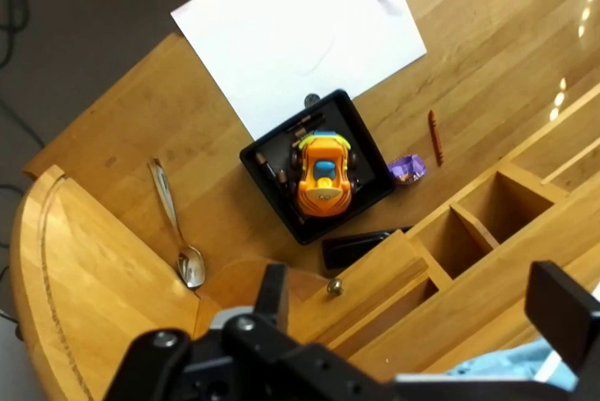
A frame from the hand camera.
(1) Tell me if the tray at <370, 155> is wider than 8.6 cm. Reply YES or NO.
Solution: YES
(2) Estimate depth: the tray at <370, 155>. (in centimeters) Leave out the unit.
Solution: 66.8
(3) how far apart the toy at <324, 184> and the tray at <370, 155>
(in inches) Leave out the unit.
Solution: 3.7
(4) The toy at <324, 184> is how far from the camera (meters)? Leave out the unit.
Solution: 0.623
